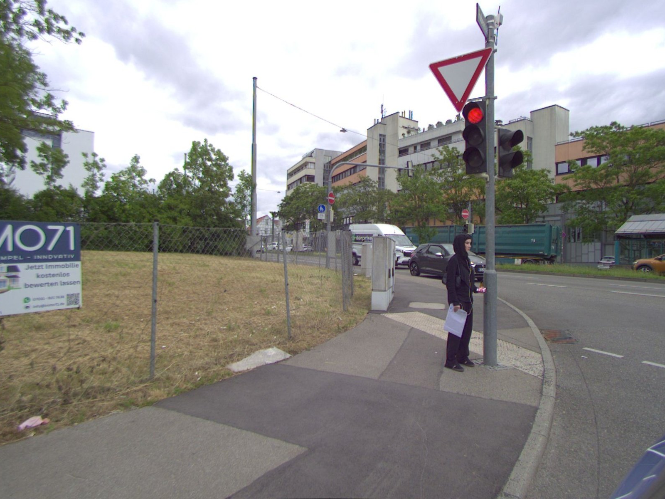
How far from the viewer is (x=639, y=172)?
37949 millimetres

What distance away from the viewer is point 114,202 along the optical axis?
71.2ft

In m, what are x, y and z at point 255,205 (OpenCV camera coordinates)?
(-5.04, -2.77, 26.68)

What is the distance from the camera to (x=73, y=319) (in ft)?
17.6

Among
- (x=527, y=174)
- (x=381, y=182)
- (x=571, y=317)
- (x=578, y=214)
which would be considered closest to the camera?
(x=571, y=317)

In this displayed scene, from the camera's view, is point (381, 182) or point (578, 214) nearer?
point (578, 214)

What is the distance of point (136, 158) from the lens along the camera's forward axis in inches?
941

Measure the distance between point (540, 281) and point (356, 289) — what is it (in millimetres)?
8440

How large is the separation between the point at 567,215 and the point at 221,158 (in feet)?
138

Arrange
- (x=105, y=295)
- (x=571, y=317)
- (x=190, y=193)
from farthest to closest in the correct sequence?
(x=190, y=193) → (x=571, y=317) → (x=105, y=295)

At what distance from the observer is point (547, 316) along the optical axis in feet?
27.0

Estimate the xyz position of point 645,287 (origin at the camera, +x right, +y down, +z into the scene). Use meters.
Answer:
(10.35, 1.21, 13.78)

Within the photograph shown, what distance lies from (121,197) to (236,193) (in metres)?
6.89

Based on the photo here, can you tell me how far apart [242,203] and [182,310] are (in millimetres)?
20328

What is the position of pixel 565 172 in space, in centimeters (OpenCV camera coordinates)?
(2929, -934, 5227)

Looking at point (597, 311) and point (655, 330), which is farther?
point (597, 311)

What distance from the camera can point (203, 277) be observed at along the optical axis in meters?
9.76

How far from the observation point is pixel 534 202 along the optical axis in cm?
4494

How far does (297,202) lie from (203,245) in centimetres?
5236

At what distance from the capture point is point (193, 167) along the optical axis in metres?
26.8

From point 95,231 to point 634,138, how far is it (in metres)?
47.9

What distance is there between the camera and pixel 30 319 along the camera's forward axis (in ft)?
17.0

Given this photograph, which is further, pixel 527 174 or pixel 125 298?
pixel 527 174
